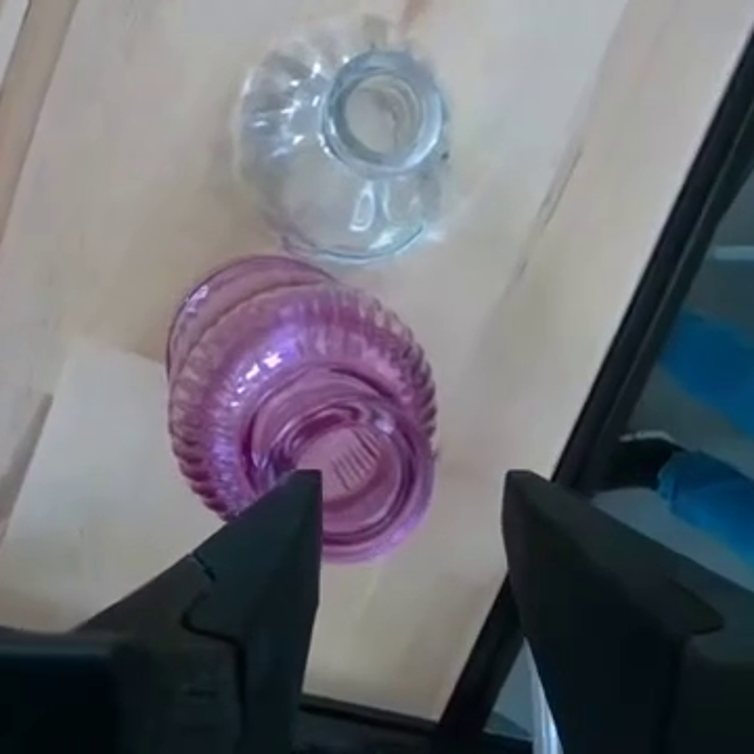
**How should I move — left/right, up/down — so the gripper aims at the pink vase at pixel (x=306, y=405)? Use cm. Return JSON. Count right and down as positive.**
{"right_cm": -2.1, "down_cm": -0.7}

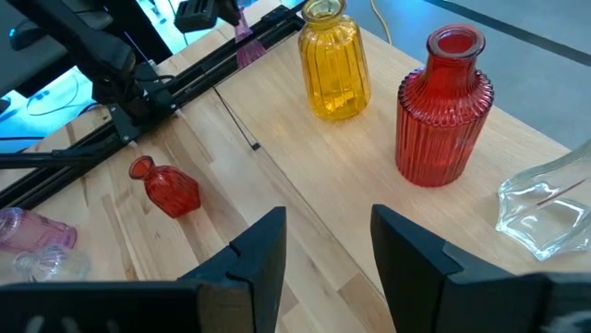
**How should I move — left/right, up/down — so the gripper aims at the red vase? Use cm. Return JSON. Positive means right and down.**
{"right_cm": 7.9, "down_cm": -2.5}

